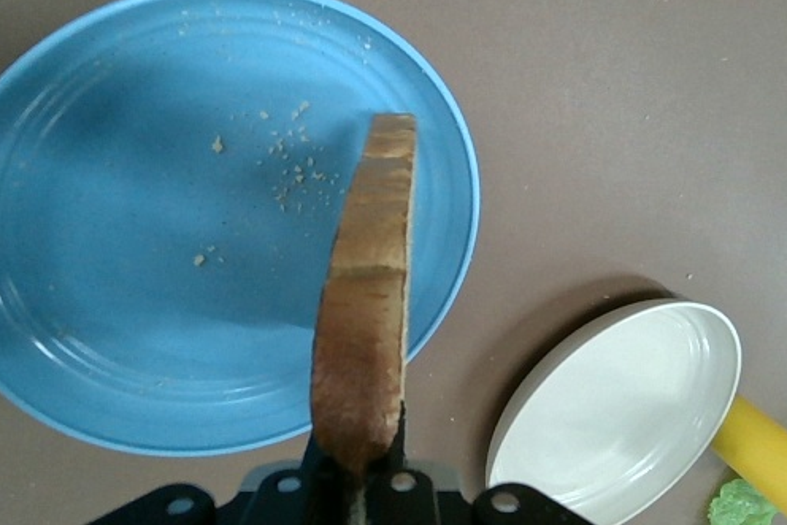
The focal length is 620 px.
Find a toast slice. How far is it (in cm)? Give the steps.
Position in the image: (370, 294)
Endpoints: (322, 292), (406, 297)
Span in the image = sqrt((406 - 322)^2 + (297 - 292)^2) = 84 px
Actual span ≈ 1.8 cm
Depth = focal length * actual span / span in the image = 620 * 1.8 / 84 = 13.3 cm
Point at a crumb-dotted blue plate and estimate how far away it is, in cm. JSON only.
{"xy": [126, 243], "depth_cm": 23.8}
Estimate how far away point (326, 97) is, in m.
0.243
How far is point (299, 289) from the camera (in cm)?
27.9
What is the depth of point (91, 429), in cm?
24.5
